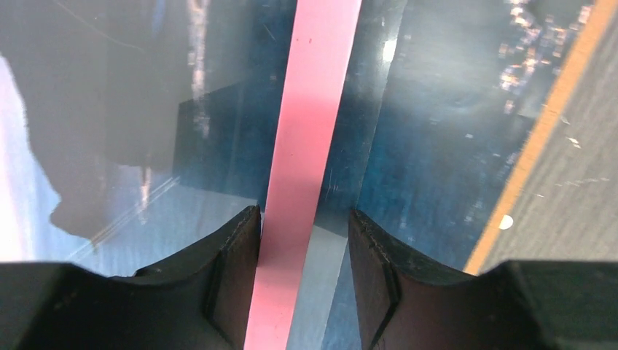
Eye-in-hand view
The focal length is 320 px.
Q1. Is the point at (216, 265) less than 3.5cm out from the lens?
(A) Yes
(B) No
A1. B

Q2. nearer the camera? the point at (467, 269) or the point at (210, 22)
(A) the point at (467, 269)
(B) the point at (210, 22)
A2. B

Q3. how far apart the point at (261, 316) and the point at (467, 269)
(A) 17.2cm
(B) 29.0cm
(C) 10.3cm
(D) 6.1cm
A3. C

